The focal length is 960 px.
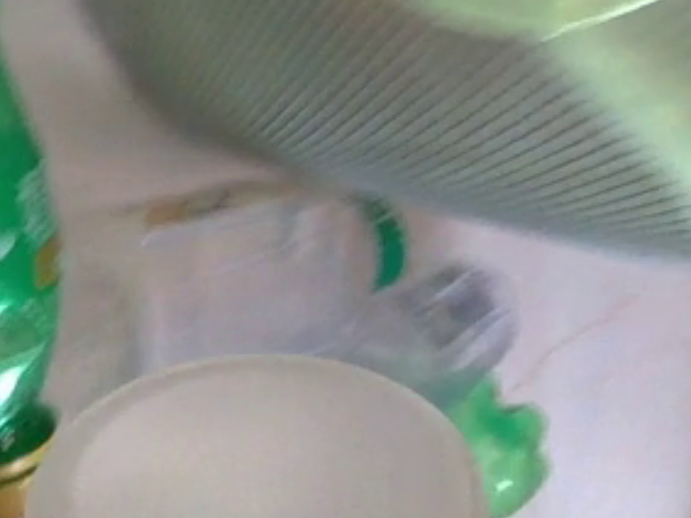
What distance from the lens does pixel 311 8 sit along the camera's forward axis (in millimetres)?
215

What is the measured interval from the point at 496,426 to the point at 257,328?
0.152 m

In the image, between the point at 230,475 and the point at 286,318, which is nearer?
the point at 230,475

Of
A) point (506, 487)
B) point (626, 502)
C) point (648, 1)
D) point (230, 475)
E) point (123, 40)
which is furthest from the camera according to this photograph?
point (626, 502)

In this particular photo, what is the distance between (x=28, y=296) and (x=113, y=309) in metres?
0.039

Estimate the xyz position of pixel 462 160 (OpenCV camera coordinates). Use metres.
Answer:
(0.027, -0.023, 0.227)

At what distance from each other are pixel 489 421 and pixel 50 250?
0.729 feet

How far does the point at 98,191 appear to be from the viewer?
295mm

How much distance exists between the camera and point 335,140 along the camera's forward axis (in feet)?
0.836

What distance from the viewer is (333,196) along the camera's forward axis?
31.1 centimetres

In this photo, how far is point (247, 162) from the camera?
1.039ft

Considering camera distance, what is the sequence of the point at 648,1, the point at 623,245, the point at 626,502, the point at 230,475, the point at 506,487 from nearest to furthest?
the point at 230,475 < the point at 648,1 < the point at 623,245 < the point at 506,487 < the point at 626,502

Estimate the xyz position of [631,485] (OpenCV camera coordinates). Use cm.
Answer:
(18.1, 14.5, 63.0)

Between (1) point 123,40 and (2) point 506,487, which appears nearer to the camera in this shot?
(1) point 123,40

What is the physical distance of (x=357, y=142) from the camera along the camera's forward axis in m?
0.250

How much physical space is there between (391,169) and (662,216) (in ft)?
0.258

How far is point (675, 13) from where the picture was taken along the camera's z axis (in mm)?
142

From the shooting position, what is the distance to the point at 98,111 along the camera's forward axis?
29.1cm

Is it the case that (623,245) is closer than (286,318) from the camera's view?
Yes

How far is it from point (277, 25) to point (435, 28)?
1.97 inches

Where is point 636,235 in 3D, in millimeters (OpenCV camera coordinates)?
(61, -5, 211)

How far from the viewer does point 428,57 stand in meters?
0.200

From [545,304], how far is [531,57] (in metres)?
0.345
